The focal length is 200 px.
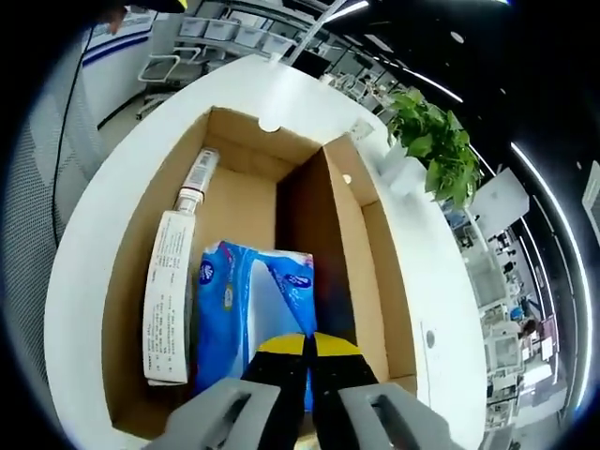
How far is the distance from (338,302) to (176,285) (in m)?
0.12

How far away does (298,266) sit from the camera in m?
0.16

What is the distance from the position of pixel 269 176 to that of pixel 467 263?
1803 millimetres

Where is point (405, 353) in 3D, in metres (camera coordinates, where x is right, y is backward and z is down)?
(0.129, -0.212, 0.153)

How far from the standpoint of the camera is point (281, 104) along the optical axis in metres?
0.48

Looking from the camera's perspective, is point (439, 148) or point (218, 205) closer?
point (218, 205)

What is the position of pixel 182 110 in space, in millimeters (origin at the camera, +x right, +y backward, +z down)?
(-245, -260, -251)

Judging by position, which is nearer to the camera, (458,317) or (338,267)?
(338,267)

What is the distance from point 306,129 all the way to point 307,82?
76.8 centimetres

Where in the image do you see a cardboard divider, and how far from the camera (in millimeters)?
(324, 245), 178 millimeters

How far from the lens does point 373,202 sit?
0.34 m

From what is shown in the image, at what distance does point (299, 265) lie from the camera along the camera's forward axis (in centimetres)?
15.8

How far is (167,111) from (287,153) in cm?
27.1

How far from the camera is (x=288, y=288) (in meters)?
0.14

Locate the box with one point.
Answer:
(375, 272)

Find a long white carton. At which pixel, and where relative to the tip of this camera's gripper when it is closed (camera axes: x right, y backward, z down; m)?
(169, 291), offset (-0.096, 0.032, -0.024)

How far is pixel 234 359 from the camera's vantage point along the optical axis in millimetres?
91

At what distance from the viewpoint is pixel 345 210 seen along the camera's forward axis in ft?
0.70

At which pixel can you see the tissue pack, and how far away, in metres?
(239, 305), 0.114 metres

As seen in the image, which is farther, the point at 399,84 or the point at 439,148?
the point at 399,84

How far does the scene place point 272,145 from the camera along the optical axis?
0.23 meters
